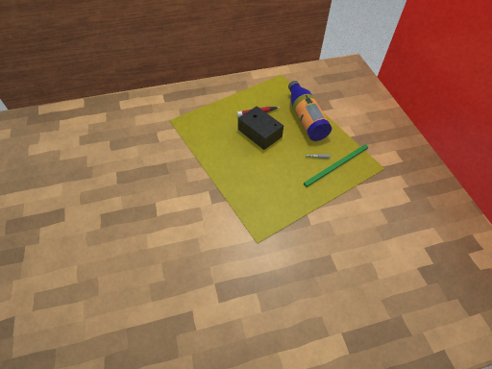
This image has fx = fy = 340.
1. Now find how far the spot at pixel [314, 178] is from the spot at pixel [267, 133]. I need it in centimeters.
15 cm.
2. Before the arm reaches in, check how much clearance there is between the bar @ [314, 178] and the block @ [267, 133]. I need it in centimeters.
13 cm.
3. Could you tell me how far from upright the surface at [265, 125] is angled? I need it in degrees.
90 deg.
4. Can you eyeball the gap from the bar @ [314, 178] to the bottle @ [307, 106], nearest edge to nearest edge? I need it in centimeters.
7 cm.
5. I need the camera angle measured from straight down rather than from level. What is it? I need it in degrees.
35 deg.
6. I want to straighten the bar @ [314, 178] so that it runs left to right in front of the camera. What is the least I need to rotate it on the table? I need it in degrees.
36 deg.
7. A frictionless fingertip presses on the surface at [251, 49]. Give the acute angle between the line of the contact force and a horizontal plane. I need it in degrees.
0 deg.
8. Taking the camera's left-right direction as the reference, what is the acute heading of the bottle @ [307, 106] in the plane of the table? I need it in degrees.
74 deg.
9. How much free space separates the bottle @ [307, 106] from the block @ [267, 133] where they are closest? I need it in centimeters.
5 cm.
